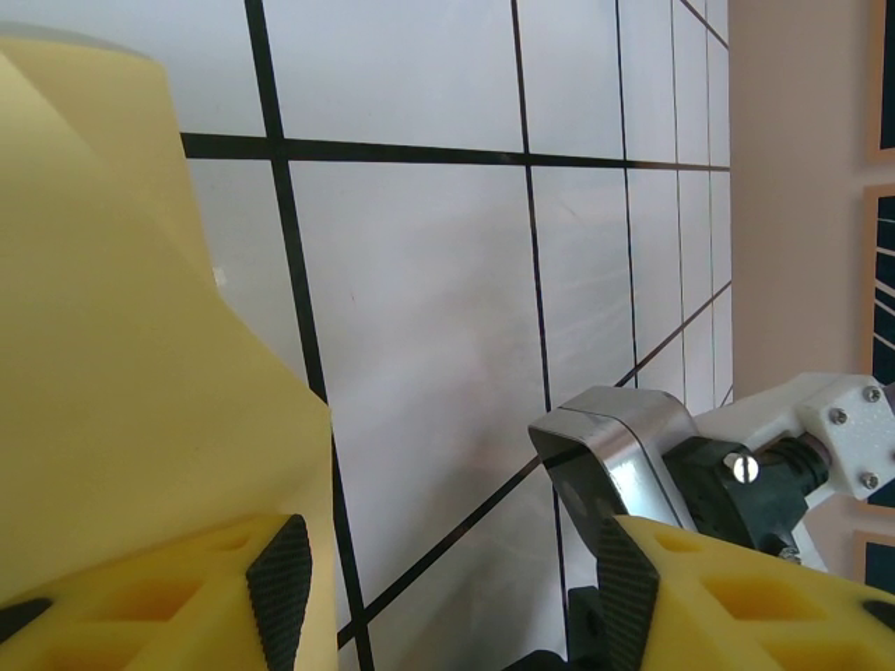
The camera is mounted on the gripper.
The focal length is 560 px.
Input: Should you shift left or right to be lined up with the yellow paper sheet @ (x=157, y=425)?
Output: The yellow paper sheet @ (x=157, y=425)? left.
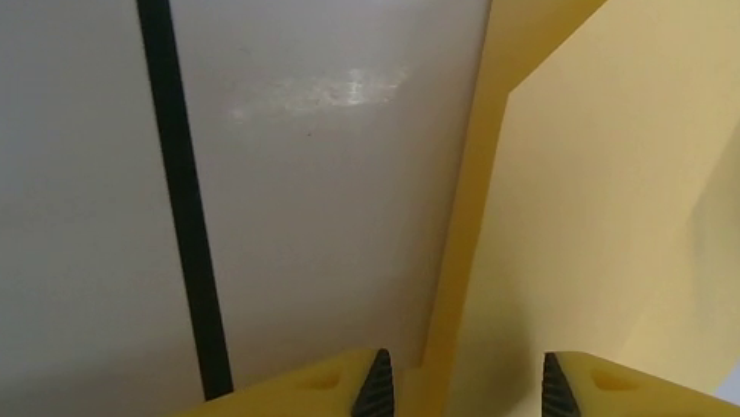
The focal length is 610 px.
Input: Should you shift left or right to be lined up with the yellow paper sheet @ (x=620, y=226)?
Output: The yellow paper sheet @ (x=620, y=226)? right.
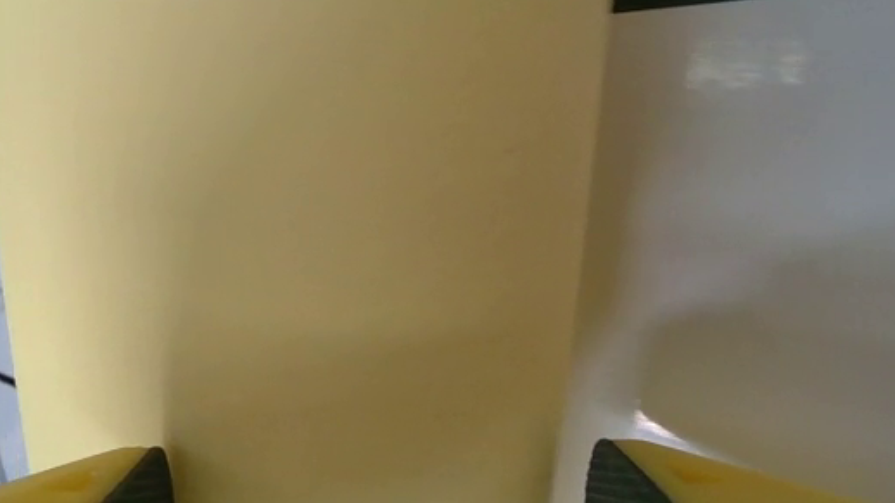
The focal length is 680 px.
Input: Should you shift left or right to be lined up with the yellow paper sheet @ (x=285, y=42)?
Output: The yellow paper sheet @ (x=285, y=42)? left.
